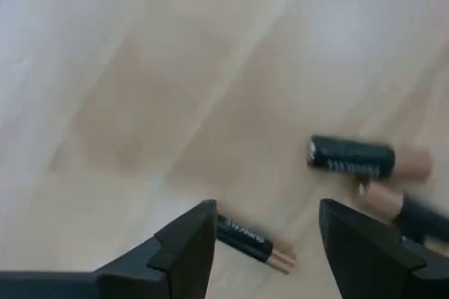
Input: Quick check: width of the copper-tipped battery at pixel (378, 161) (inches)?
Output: 0.6 inches
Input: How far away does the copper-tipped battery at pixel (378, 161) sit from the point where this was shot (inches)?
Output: 4.6 inches
